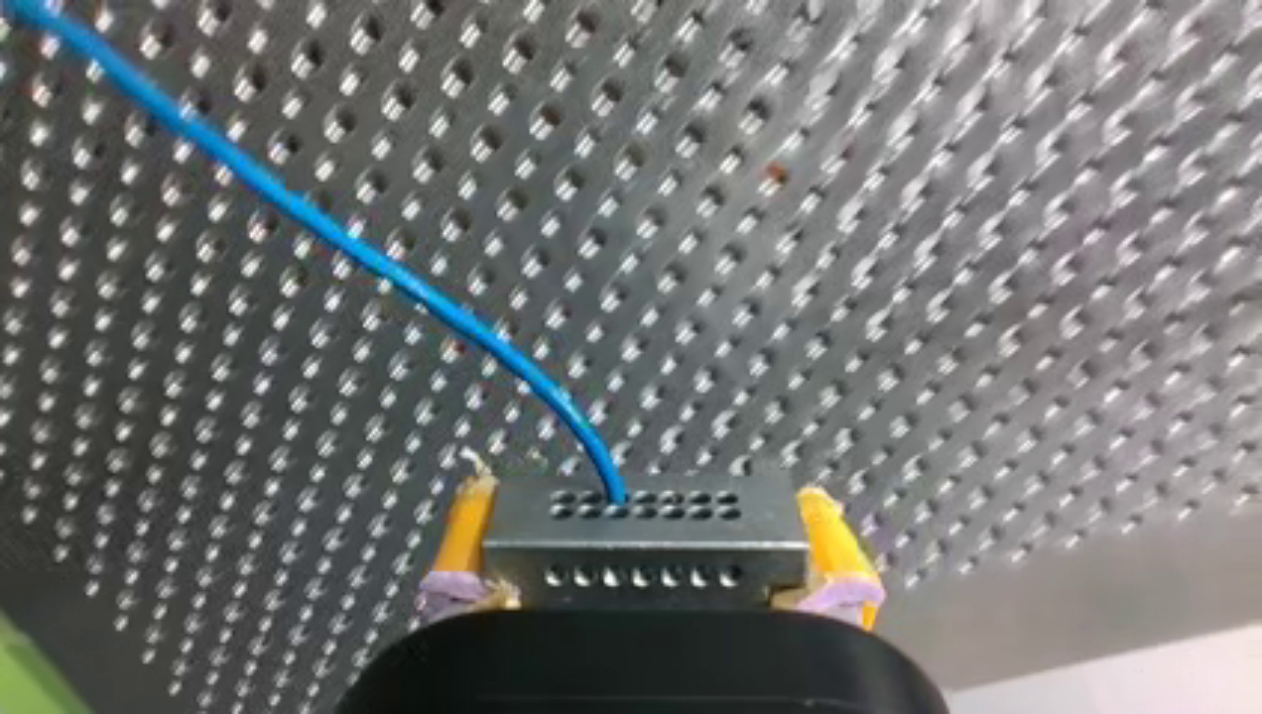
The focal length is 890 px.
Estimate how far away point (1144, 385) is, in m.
0.307
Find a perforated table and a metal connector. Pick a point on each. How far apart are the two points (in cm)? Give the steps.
Perforated table: at (965, 224), depth ~ 28.3 cm
Metal connector: at (647, 563), depth ~ 11.4 cm
Gap in the image plane ~ 12.6 cm
Depth gap = 28.3 - 11.4 = 16.9 cm
Distance = sqrt(gap in the image plane**2 + depth gap**2) = sqrt(12.6**2 + 16.9**2) = 21.1 cm
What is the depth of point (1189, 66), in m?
0.257
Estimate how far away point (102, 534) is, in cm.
36.2
